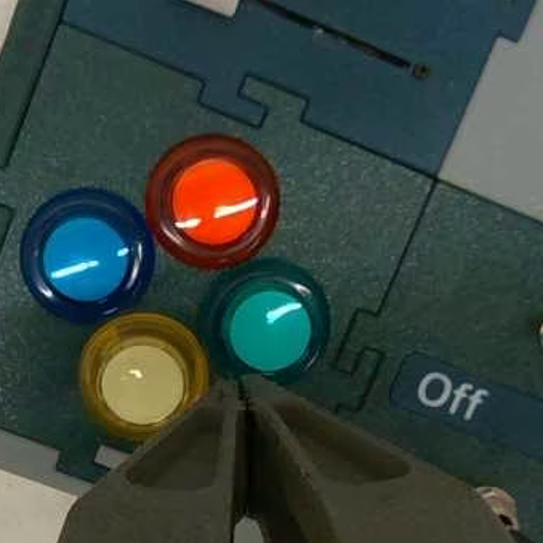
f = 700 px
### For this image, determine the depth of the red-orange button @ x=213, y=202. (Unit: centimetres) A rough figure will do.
16 cm

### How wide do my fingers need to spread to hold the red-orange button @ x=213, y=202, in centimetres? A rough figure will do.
2 cm

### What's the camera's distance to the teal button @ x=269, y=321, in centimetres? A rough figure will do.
17 cm

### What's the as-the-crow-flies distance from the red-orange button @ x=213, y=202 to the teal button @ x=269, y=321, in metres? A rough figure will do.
0.03 m

